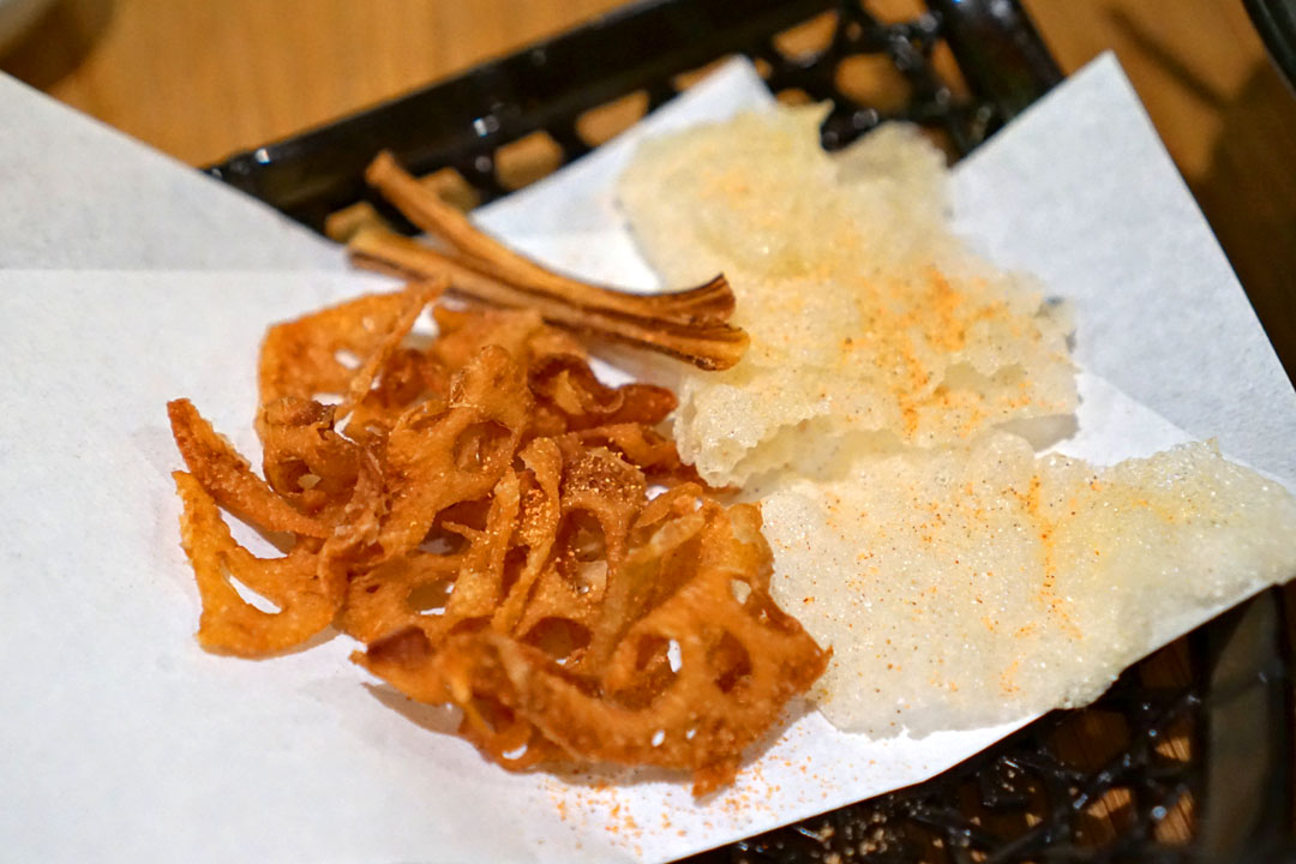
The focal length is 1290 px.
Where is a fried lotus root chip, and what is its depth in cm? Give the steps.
Location: (625, 697)
Opposite edges: (376, 673), (799, 627)
Apparent span = sqrt((799 - 376)^2 + (673 - 627)^2) = 425 px
True span: about 7.0 cm
Distance from the camera = focal length * true span / apparent span = 1290 * 7.0 / 425 = 21.2 cm
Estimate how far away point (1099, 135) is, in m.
0.28
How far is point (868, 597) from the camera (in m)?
0.23
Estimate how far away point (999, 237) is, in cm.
28.8
